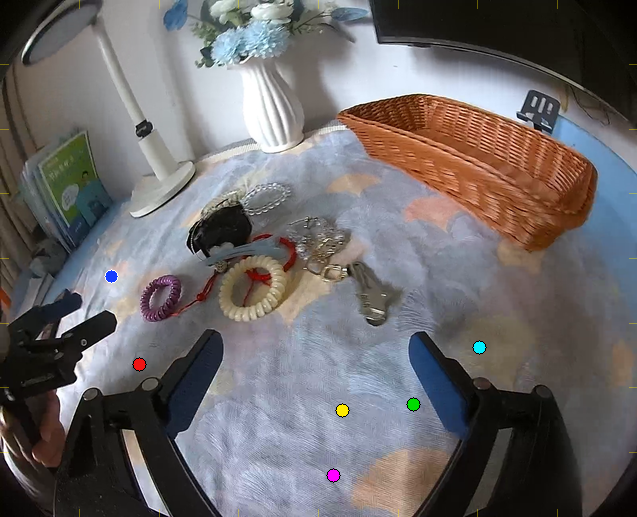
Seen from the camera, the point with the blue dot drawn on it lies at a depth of 0.252 meters.
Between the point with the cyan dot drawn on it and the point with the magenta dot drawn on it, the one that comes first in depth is the point with the magenta dot drawn on it.
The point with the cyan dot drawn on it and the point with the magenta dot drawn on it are 0.109 meters apart.
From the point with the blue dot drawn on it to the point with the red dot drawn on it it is 0.181 meters.
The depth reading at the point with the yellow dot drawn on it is 0.115 meters.
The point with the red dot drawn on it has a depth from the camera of 0.154 meters.
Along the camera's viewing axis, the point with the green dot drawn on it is 0.108 meters out.
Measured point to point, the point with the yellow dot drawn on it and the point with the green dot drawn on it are 0.038 meters apart.
